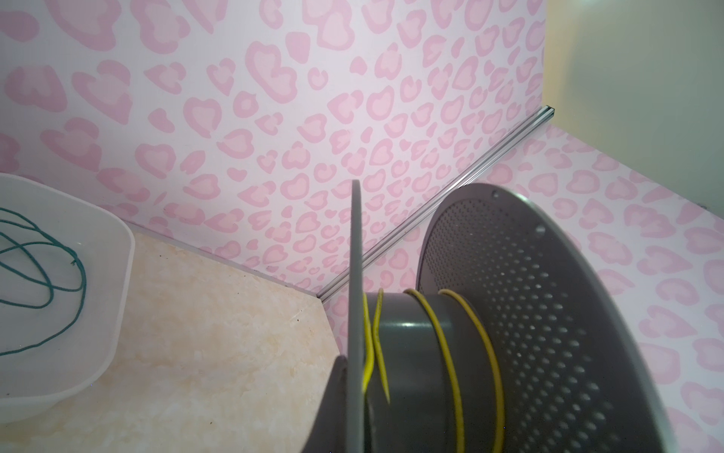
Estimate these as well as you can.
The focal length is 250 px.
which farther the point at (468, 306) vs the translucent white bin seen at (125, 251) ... the translucent white bin seen at (125, 251)
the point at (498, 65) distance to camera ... 646 millimetres
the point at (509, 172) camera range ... 800 millimetres
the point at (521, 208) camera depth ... 101 millimetres
